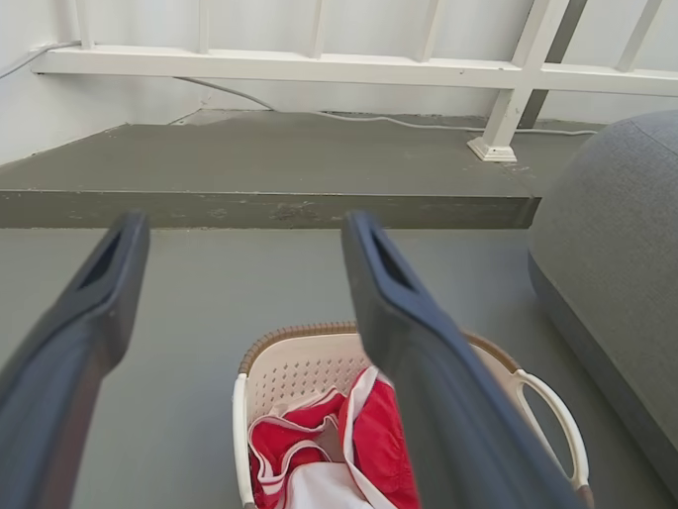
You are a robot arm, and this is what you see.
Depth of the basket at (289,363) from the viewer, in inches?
approximately 21.0in
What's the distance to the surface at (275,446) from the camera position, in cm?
approximately 52.5cm
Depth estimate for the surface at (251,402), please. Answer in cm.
approximately 50.8cm
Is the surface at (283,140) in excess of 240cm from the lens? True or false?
false
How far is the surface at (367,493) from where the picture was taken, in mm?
approximately 482mm
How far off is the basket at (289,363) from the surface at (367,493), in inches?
approximately 5.4in
